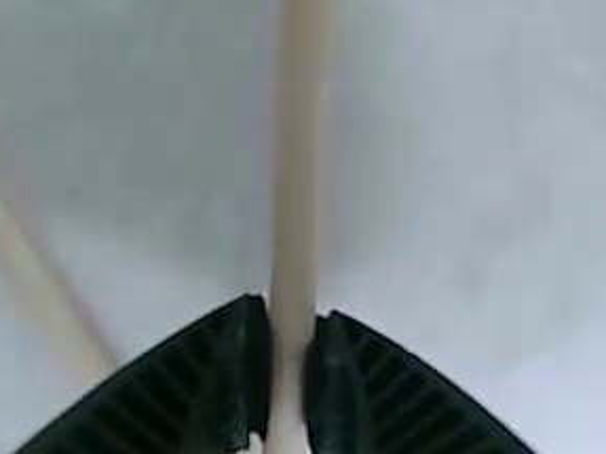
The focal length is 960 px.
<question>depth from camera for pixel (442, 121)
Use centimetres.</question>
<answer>13 centimetres</answer>
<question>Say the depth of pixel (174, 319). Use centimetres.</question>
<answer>14 centimetres</answer>
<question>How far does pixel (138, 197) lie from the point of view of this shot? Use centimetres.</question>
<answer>13 centimetres</answer>
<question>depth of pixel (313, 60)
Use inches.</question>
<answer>5 inches</answer>
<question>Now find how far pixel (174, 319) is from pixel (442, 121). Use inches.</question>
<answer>2 inches</answer>
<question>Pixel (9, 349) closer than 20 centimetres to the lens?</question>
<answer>Yep</answer>
